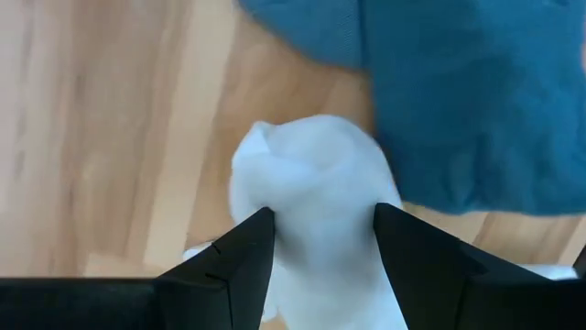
[INFO] the spot at [179, 97]–the small white sock at pixel [315, 183] distance: 6.8 centimeters
[INFO] the spot at [125, 132] z-depth: 12.5 centimeters
[INFO] range the spot at [125, 132] to the spot at [179, 268]: 8.6 centimeters
[INFO] sensor-to-small white sock at pixel [315, 183] distance: 9.8 centimeters
[INFO] the spot at [483, 148] depth: 9.4 centimeters
[INFO] the spot at [440, 162] camera range: 10.2 centimeters
[INFO] distance camera to the spot at [74, 230]: 13.6 centimeters
[INFO] measured distance the spot at [440, 162] to the spot at [483, 148]: 1.4 centimeters
